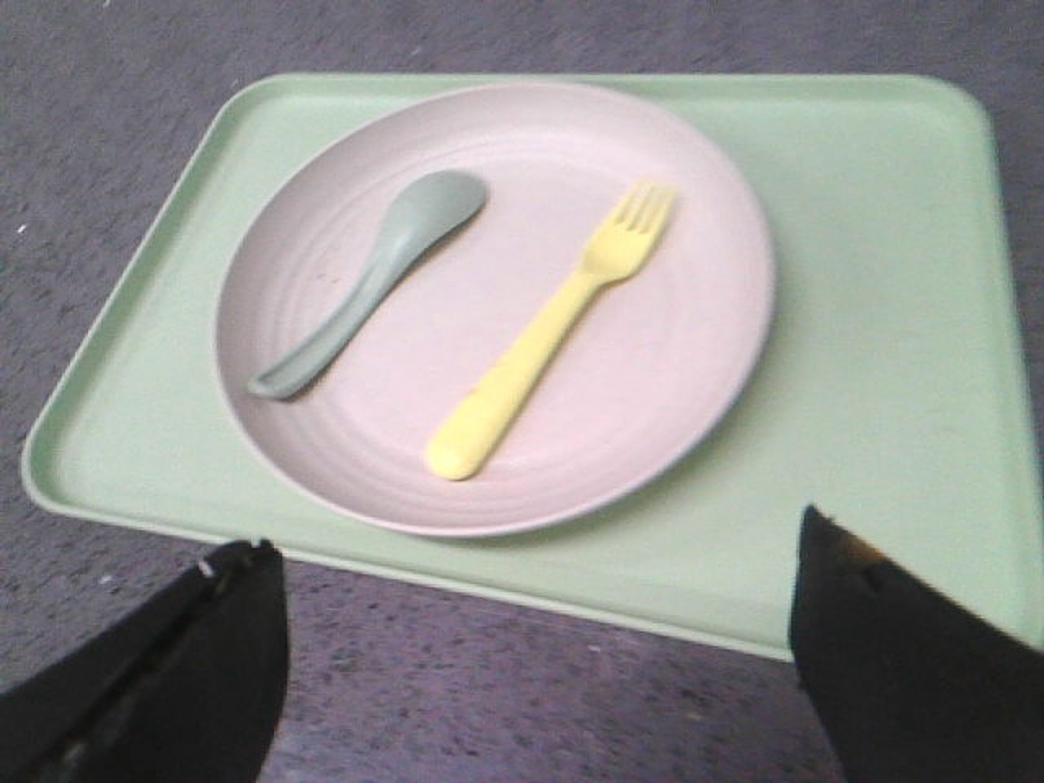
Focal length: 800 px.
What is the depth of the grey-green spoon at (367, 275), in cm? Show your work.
Actual size: about 13.9 cm
Opposite edges: (253, 393), (467, 173)
Size in the image = sqrt((467 - 253)^2 + (393 - 173)^2) = 307 px
Depth = focal length * actual size / size in the image = 800 * 13.9 / 307 = 36.2 cm
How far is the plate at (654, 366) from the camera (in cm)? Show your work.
Actual size: about 21.7 cm
Opposite edges: (218, 364), (770, 254)
Size in the image = sqrt((770 - 218)^2 + (364 - 254)^2) = 563 px
Depth = focal length * actual size / size in the image = 800 * 21.7 / 563 = 30.8 cm
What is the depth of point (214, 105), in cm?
46.6
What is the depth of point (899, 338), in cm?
30.1
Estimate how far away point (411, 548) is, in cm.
29.0
